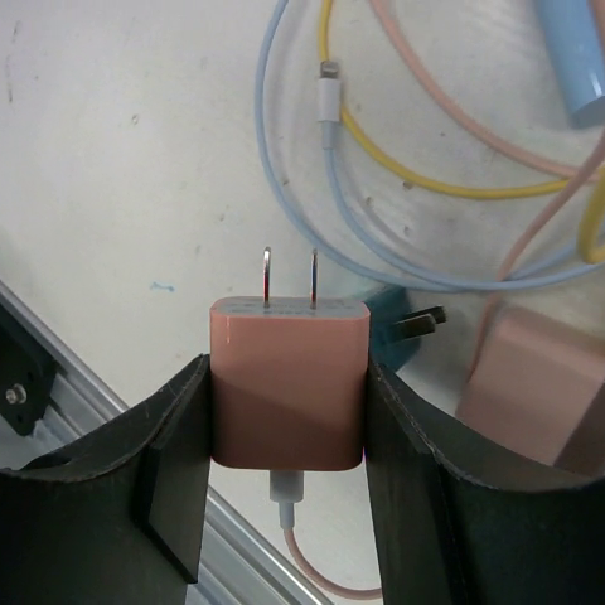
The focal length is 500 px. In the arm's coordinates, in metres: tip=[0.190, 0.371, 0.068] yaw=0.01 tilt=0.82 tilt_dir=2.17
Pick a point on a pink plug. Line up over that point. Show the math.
Pink plug: pixel (288, 378)
Spot straight below the gripper: (289, 370)
Offset right in the image ≈ 0.012 m
Offset up in the image ≈ 0.006 m
Image right, in the arm's axes = (cos(yaw), sin(yaw)) = (cos(0.01), sin(0.01)) = (1.000, 0.010)
Image up, in the arm's axes = (-sin(yaw), cos(yaw)) = (-0.010, 1.000)
Move = offset right × image right + offset up × image up = 0.012 × (1.000, 0.010) + 0.006 × (-0.010, 1.000) = (0.012, 0.006) m
Goal = tip + move = (0.190, 0.371) + (0.012, 0.006) = (0.202, 0.377) m
Distance to move = √(0.012² + 0.006²) = 0.013 m
Lined up to begin with (within 0.02 m)? 0.013 < 0.02, so yes
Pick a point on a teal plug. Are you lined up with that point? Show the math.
Teal plug: pixel (403, 322)
Spot straight below the gripper: (289, 370)
Offset right in the image ≈ 0.020 m
Offset up in the image ≈ 0.007 m
Image right, in the arm's axes = (cos(yaw), sin(yaw)) = (cos(0.01), sin(0.01)) = (1.000, 0.010)
Image up, in the arm's axes = (-sin(yaw), cos(yaw)) = (-0.010, 1.000)
Move = offset right × image right + offset up × image up = 0.020 × (1.000, 0.010) + 0.007 × (-0.010, 1.000) = (0.020, 0.007) m
Goal = tip + move = (0.190, 0.371) + (0.020, 0.007) = (0.210, 0.378) m
Distance to move = √(0.020² + 0.007²) = 0.021 m
Lined up (within 0.02 m)? 0.021 ≥ 0.02, so no
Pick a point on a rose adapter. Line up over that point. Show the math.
Rose adapter: pixel (548, 385)
Spot straight below the gripper: (289, 370)
Offset right in the image ≈ 0.069 m
Offset up in the image ≈ -0.002 m
Image right, in the arm's axes = (cos(yaw), sin(yaw)) = (cos(0.01), sin(0.01)) = (1.000, 0.010)
Image up, in the arm's axes = (-sin(yaw), cos(yaw)) = (-0.010, 1.000)
Move = offset right × image right + offset up × image up = 0.069 × (1.000, 0.010) + (-0.002) × (-0.010, 1.000) = (0.069, -0.001) m
Goal = tip + move = (0.190, 0.371) + (0.069, -0.001) = (0.259, 0.370) m
Distance to move = √(0.069² + (-0.001)²) = 0.069 m
Lined up to begin with (within 0.02 m)? 0.069 ≥ 0.02, so no
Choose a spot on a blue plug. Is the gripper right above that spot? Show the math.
Blue plug: pixel (576, 53)
Spot straight below the gripper: (289, 370)
Offset right in the image ≈ 0.067 m
Offset up in the image ≈ 0.082 m
Image right, in the arm's axes = (cos(yaw), sin(yaw)) = (cos(0.01), sin(0.01)) = (1.000, 0.010)
Image up, in the arm's axes = (-sin(yaw), cos(yaw)) = (-0.010, 1.000)
Move = offset right × image right + offset up × image up = 0.067 × (1.000, 0.010) + 0.082 × (-0.010, 1.000) = (0.066, 0.083) m
Goal = tip + move = (0.190, 0.371) + (0.066, 0.083) = (0.256, 0.454) m
Distance to move = √(0.066² + 0.083²) = 0.106 m
Lined up (within 0.02 m)? 0.106 ≥ 0.02, so no
